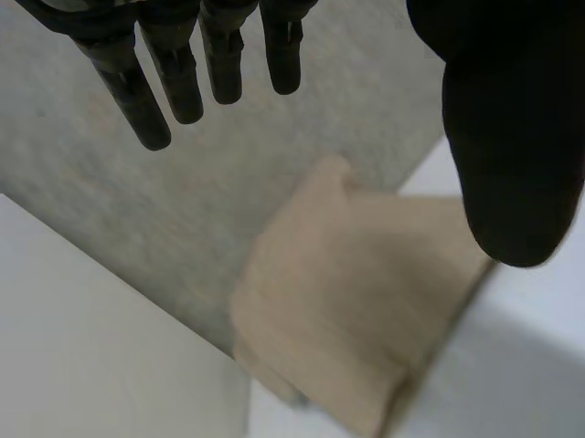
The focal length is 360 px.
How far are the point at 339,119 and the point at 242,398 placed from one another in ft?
1.385

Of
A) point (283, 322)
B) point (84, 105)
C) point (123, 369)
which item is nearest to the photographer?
point (283, 322)

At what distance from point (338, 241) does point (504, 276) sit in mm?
123

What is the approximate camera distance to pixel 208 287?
557 mm

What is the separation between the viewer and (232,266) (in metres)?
0.554

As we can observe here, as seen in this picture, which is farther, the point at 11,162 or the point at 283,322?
the point at 11,162

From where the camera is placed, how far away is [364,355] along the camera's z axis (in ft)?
0.837

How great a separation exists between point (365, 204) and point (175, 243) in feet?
1.109

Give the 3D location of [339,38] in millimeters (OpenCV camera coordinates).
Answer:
(66, -265, 514)

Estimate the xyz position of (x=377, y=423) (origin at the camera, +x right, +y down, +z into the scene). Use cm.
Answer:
(5.2, 12.5, 22.0)

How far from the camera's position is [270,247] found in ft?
1.190

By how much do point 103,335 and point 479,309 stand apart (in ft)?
1.341

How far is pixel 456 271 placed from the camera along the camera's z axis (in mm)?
245

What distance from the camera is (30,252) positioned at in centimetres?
45.7

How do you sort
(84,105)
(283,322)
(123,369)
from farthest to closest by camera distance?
(84,105)
(123,369)
(283,322)

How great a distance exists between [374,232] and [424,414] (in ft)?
0.430

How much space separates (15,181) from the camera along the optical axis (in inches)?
20.00

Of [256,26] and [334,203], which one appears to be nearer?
[334,203]

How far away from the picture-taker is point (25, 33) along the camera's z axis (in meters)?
0.480

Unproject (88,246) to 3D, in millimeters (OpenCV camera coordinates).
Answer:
(-305, 37, 530)

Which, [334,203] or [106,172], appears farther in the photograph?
[106,172]

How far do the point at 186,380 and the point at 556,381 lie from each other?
0.408 meters

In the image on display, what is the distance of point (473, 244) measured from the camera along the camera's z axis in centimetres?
24.4
